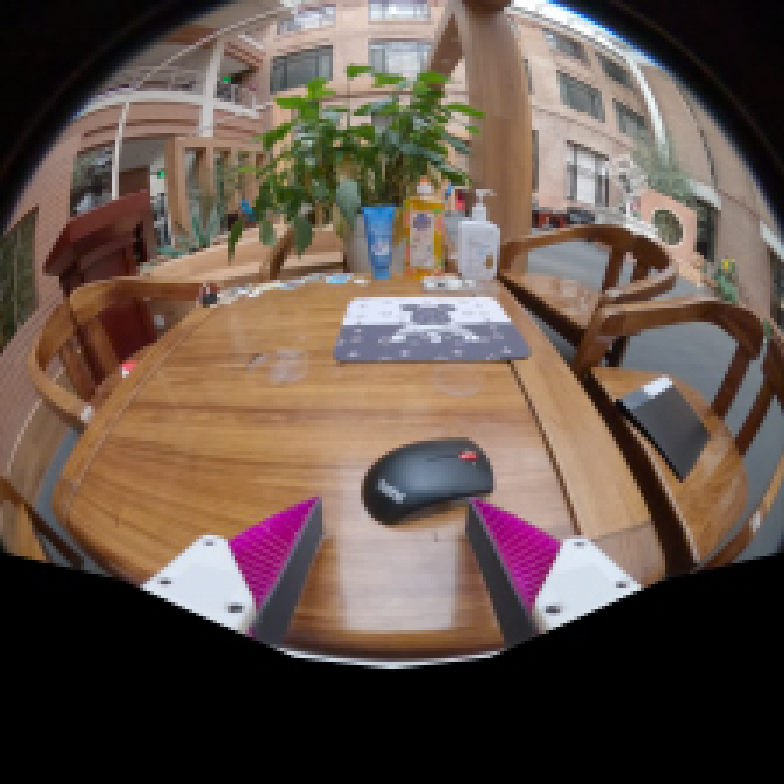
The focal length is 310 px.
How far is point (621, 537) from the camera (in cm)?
16.5
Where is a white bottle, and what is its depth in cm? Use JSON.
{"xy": [474, 250], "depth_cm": 56.5}
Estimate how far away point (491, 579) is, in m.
0.101
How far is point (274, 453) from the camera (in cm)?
25.5
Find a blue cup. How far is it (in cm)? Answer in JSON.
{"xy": [379, 239], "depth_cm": 57.0}
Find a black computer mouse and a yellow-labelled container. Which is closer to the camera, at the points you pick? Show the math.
Black computer mouse: pixel (428, 477), depth ~ 20.2 cm
Yellow-labelled container: pixel (425, 236), depth ~ 55.2 cm
Comparison: 20.2 < 55.2
Closer: black computer mouse
